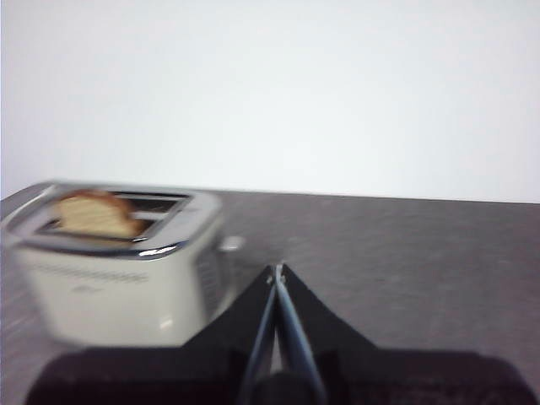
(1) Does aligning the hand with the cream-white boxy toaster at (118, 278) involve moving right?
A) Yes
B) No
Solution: B
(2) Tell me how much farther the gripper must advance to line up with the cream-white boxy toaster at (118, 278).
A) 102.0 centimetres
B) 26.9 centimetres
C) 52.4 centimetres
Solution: B
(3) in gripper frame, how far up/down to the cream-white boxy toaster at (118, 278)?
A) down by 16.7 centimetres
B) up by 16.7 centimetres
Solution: A
